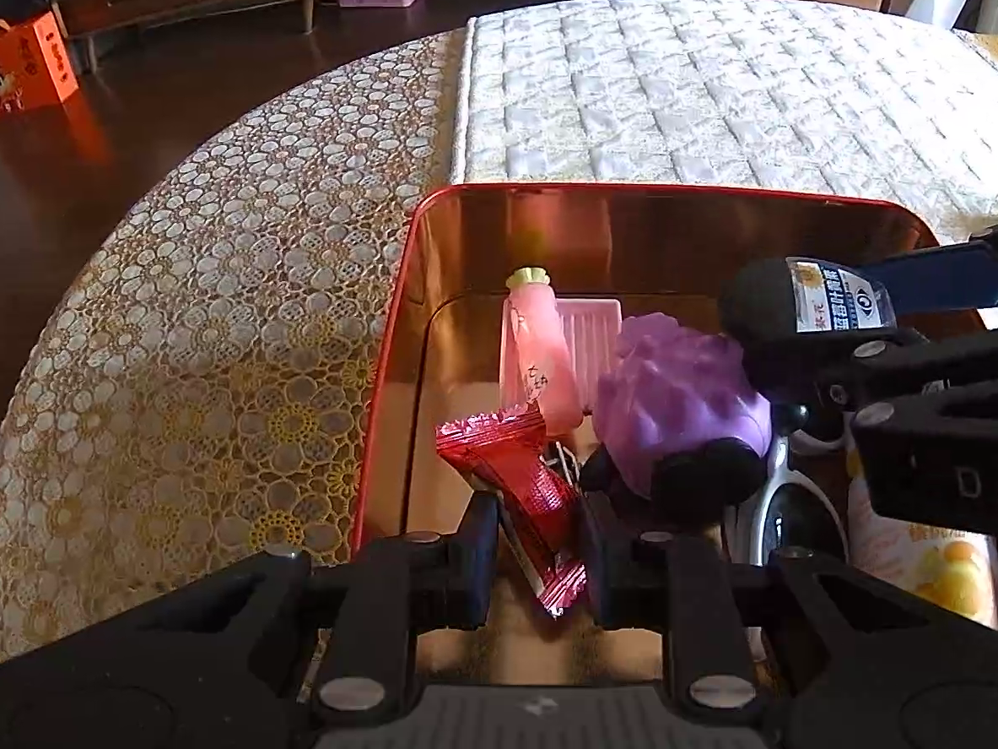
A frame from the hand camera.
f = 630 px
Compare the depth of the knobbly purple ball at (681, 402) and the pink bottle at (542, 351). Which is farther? pink bottle
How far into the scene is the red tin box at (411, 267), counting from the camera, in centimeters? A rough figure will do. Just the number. 18
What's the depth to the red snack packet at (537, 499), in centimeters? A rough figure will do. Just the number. 15
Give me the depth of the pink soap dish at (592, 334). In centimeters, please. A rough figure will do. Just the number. 21
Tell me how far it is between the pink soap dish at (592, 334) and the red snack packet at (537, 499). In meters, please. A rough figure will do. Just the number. 0.08
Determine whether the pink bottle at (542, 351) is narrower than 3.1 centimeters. Yes.
